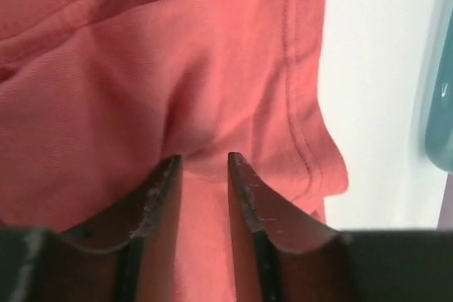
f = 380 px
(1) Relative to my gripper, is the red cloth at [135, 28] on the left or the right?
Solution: left
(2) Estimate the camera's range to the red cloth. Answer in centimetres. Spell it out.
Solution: thirteen centimetres
